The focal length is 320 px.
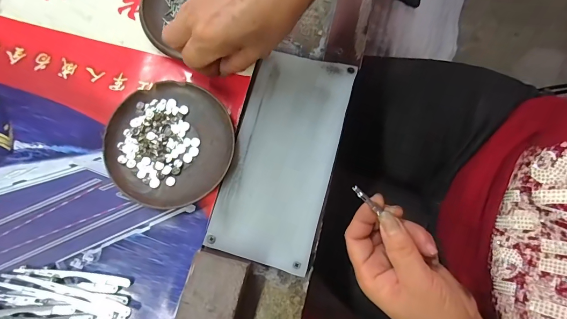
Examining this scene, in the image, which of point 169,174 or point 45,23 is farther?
point 45,23

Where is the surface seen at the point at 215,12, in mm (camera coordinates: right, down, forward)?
(-51, -110, 240)

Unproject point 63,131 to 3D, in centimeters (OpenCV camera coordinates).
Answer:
(-21.2, -2.7, 31.2)

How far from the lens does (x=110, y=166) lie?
11.50 inches

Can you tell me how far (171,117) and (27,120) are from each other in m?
0.14

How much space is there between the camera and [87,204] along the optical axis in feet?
0.98

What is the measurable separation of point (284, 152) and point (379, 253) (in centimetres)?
12.1

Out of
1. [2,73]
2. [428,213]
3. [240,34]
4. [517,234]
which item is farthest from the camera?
[428,213]

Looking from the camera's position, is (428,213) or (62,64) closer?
(62,64)

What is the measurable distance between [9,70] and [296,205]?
12.41 inches

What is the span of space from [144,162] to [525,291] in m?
0.33

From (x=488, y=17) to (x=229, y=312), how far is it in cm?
123.6

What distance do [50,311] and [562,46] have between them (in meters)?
1.39

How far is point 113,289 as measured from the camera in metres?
0.28

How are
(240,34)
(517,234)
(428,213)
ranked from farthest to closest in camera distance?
(428,213), (517,234), (240,34)

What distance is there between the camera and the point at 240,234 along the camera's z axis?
0.29 m

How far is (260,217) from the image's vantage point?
291 mm

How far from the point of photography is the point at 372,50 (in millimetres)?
920

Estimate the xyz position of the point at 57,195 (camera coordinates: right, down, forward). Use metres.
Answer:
(-0.210, 0.034, 0.300)

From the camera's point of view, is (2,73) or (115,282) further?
(2,73)

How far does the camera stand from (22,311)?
27.3cm

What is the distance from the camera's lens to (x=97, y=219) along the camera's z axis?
29.7 centimetres

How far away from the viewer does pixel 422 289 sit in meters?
0.23
